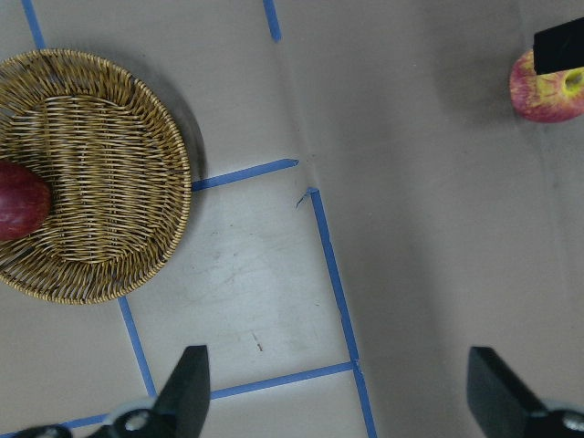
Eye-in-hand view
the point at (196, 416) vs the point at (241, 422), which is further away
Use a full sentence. Measured from the camera, the farther of the point at (196, 416) and the point at (241, 422) is the point at (241, 422).
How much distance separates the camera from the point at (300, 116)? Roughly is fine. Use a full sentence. By my estimate, the point at (300, 116) is 43cm from the camera.
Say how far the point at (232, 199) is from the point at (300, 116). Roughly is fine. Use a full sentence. The straight-line distance between the point at (232, 199) and the point at (300, 116) is 11cm.
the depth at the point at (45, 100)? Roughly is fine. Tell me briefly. The depth of the point at (45, 100) is 43cm.
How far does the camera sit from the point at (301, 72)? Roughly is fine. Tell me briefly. The point at (301, 72) appears at a camera distance of 43cm.
